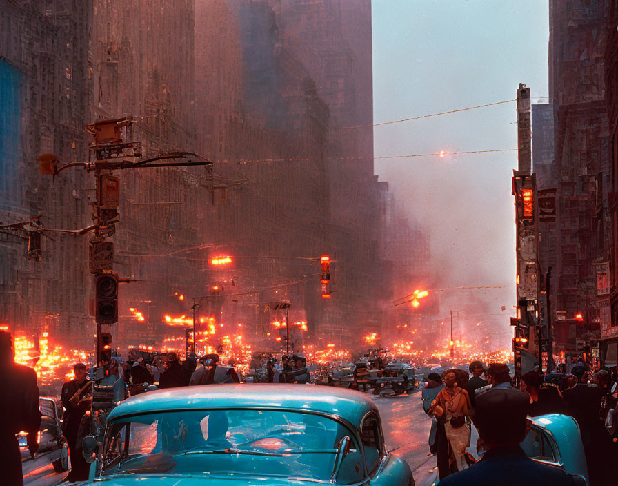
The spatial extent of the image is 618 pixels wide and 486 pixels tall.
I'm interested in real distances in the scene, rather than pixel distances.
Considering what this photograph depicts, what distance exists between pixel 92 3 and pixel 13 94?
2113 cm

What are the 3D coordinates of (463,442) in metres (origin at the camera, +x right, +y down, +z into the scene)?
(2.14, 2.77, 10.63)

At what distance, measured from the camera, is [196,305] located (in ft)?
207

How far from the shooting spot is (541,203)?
39844mm

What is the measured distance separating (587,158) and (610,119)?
86.0 feet

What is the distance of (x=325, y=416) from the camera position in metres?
5.51

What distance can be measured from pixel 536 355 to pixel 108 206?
65.6ft

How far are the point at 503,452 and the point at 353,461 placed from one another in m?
2.30

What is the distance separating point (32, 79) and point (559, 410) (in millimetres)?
65369

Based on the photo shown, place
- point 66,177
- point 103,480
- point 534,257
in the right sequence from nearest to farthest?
point 103,480, point 534,257, point 66,177

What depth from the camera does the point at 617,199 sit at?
4559 centimetres

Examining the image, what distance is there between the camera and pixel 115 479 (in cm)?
508

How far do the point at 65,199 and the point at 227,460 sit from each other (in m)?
71.8

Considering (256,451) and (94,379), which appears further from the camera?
(94,379)

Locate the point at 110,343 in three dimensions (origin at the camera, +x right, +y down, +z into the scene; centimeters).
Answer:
(-458, 231, 1762)

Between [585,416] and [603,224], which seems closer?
[585,416]

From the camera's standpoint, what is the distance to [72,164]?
64.2 feet

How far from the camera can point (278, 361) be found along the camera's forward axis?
63.2m

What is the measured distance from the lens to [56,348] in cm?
6650

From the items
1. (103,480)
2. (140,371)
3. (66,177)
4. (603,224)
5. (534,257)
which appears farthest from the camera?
(66,177)

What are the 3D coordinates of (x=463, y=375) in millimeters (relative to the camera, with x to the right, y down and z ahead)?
(2325, 1992, 11539)

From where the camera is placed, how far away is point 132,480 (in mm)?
4984

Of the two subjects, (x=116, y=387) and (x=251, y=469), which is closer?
(x=251, y=469)
